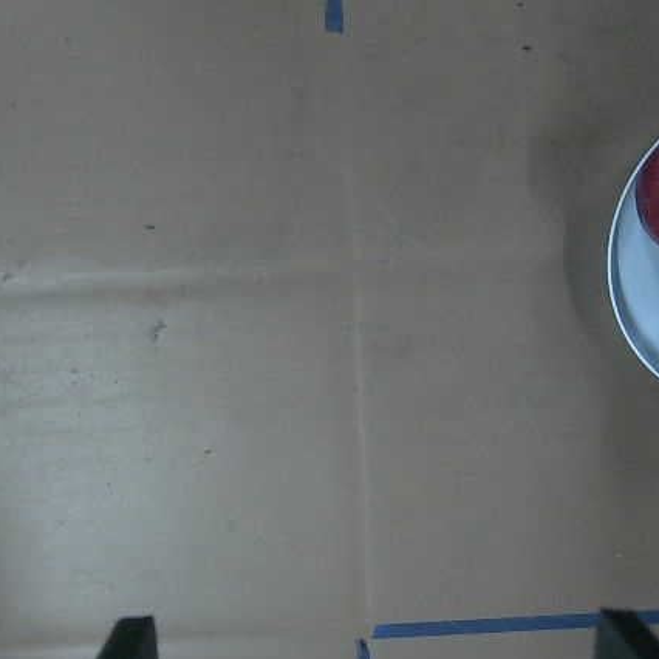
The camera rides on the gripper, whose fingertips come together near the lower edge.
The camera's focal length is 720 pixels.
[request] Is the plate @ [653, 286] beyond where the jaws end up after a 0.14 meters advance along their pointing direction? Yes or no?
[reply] Yes.
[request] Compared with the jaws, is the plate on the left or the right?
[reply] For the plate, it's right.
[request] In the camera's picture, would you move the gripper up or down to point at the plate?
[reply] Up, in its own frame.
